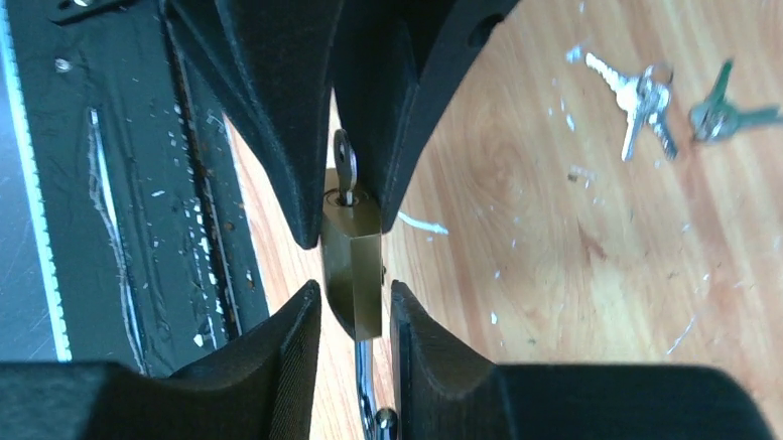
- Which direction, left or right, aligns the end effector with the thin silvery key at (x=644, y=96)?
- right
- How far does the TCP still need to travel forward to reach the level of the thin silvery key at (x=644, y=96)?
- 0.143 m
